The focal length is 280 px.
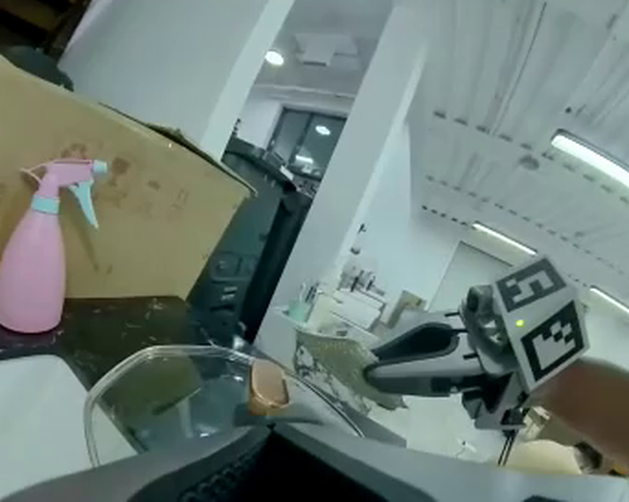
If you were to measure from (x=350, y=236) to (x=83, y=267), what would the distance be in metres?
1.305

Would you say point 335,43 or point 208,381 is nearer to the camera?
point 208,381

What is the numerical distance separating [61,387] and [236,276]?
1064 millimetres

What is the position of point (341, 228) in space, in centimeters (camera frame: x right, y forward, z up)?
(13.7, 145.1, 11.4)

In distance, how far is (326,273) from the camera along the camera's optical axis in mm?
1442

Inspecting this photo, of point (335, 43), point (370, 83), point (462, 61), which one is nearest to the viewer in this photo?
point (370, 83)

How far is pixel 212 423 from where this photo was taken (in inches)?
9.09

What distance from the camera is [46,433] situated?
132 millimetres

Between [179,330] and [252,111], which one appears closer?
[179,330]

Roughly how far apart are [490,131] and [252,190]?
3.217 metres

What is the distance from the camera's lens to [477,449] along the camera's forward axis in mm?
2185

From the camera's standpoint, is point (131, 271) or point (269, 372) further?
point (131, 271)

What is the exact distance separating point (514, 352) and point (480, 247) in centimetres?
575.7

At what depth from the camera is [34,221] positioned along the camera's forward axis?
0.675ft

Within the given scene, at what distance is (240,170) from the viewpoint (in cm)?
106.0

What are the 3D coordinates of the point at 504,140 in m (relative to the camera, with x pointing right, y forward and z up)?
(2.059, 2.754, 1.215)

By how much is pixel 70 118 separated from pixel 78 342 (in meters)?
0.264

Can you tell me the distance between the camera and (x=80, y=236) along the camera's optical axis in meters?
0.295

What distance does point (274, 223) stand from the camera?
1624mm

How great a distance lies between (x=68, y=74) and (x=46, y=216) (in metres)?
1.722

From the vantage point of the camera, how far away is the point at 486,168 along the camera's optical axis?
3.474 m

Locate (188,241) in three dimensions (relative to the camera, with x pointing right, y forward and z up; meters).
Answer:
(-0.236, 0.491, 0.022)

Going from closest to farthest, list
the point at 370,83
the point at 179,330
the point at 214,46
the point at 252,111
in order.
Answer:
the point at 179,330, the point at 214,46, the point at 370,83, the point at 252,111
